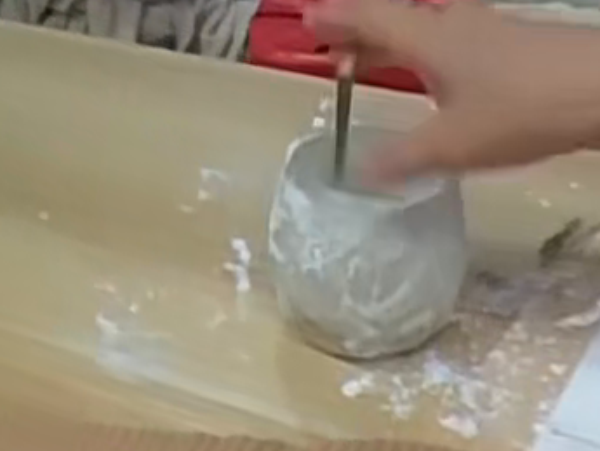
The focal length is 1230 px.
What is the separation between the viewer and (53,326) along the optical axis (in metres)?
0.597

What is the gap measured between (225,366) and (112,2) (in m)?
1.399

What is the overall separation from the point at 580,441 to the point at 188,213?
25.9 centimetres

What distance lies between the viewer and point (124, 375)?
562 millimetres

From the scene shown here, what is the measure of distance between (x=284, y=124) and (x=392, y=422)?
287 mm

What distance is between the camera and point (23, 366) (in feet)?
1.875

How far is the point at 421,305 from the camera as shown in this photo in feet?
1.760

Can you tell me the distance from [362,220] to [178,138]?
247mm

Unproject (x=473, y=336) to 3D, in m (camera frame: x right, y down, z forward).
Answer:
(0.081, 0.052, 0.582)

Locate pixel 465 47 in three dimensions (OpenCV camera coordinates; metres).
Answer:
(0.057, -0.062, 0.435)

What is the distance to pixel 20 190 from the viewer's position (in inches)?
27.28

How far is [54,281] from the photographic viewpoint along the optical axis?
0.629 meters

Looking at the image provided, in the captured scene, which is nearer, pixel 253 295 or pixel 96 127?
pixel 253 295

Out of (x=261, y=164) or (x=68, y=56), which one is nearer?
(x=261, y=164)

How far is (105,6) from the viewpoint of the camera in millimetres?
1883

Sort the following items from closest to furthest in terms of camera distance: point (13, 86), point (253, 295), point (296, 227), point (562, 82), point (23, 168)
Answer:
point (562, 82) → point (296, 227) → point (253, 295) → point (23, 168) → point (13, 86)

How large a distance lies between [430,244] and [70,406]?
0.175m

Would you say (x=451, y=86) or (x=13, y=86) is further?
(x=13, y=86)

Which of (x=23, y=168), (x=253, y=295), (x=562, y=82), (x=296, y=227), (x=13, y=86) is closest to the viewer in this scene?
(x=562, y=82)

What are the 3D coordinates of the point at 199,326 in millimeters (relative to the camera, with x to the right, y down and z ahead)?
(-49, 49, 593)

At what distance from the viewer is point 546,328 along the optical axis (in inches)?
22.68

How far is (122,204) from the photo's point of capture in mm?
689
